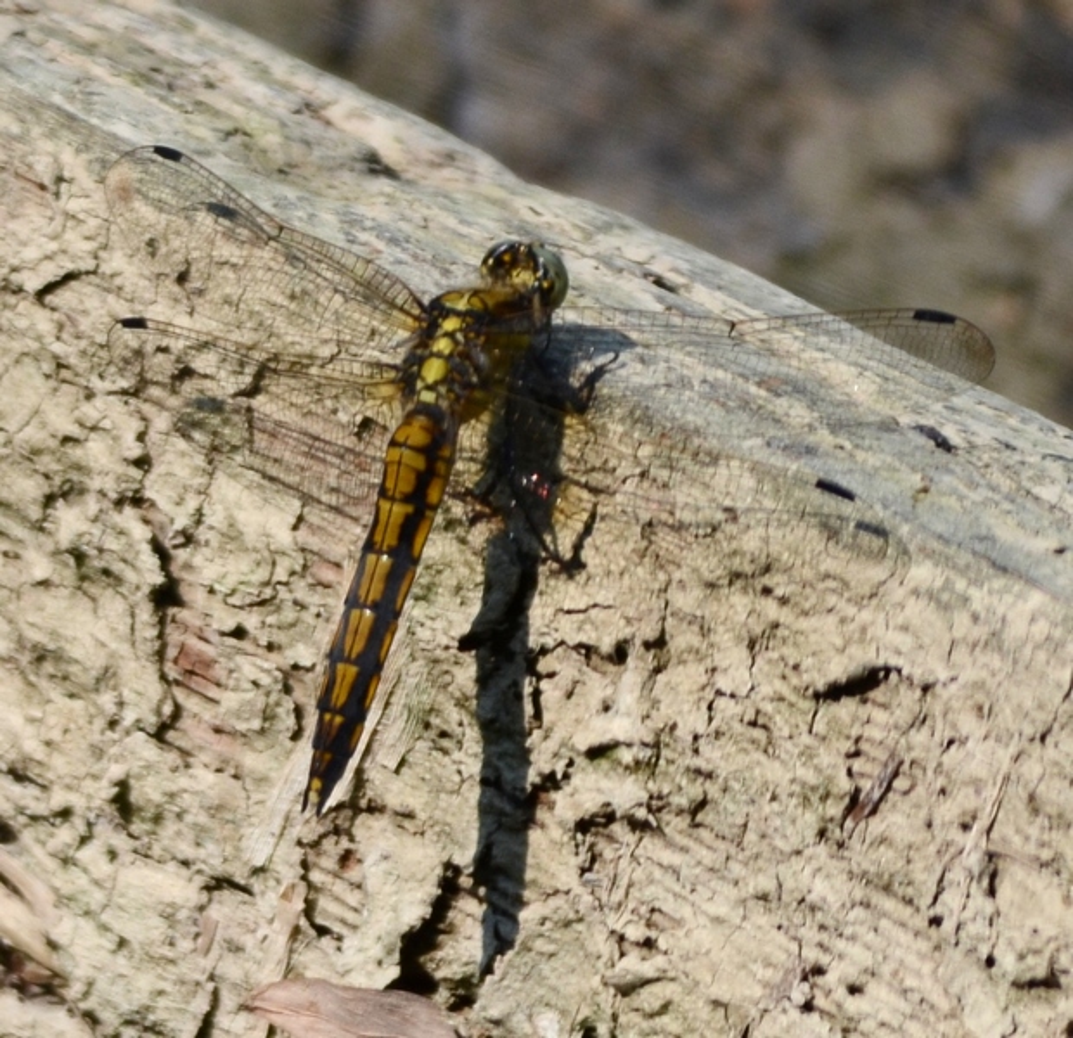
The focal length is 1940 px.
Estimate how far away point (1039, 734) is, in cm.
12.1
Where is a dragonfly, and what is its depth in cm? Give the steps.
Position in the image: (456, 402)
Endpoints: (109, 346), (982, 374)
Apparent span = sqrt((982 - 109)^2 + (374 - 346)^2) = 873 px
Physical span ≈ 6.4 cm
Distance from the camera = focal length * physical span / apparent span = 1940 * 6.4 / 873 = 14.2 cm
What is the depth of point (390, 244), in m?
0.148
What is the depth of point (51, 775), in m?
0.149
